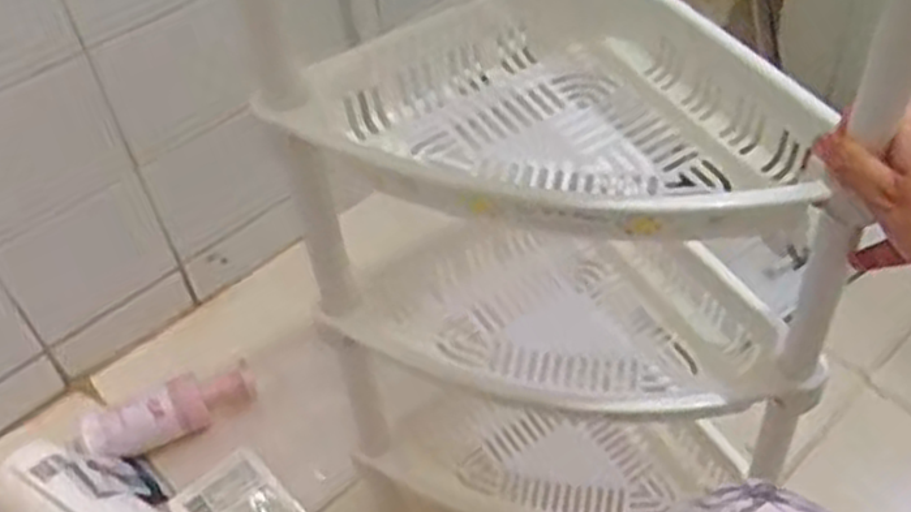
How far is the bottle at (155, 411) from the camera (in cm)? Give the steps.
Endpoints: (81, 449), (253, 380)
Physical span ≈ 18.7 cm
Span in pixels = √((253 − 81)² + (449 − 380)²) = 185 px
Focal length ≈ 960 px
Distance from the camera = focal length × physical span ÷ span in pixels = 960 × 18.7 ÷ 185 = 97.0 cm
